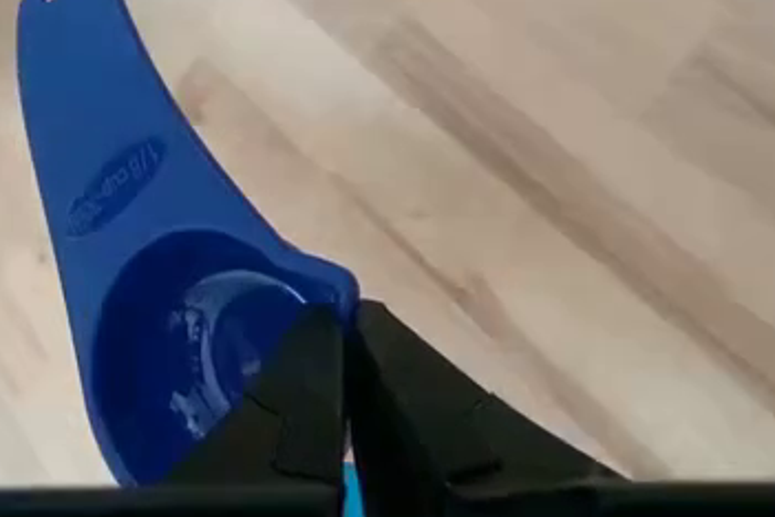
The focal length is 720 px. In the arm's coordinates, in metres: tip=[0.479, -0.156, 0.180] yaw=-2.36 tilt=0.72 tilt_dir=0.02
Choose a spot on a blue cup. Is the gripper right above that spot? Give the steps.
Blue cup: at (133, 286)
Where the gripper would land: (575, 314)
Error right in the picture: about -0.042 m
Error up in the picture: about 0.008 m
Picture right, in the arm's axes = (cos(yaw), sin(yaw)) = (cos(-2.36), sin(-2.36)) = (-0.710, -0.704)
Picture up, in the arm's axes = (-sin(yaw), cos(yaw)) = (0.704, -0.710)
Move = error right * picture right + error up * picture up = -0.042 * (-0.710, -0.704) + 0.008 * (0.704, -0.710) = (0.035, 0.024) m
New position = tip + move = (0.479, -0.156) + (0.035, 0.024) = (0.514, -0.132) m
Distance to move = sqrt(0.035^2 + 0.024^2) = 0.042 m
Lined up (within 0.02 m)? 0.042 >= 0.02, so no
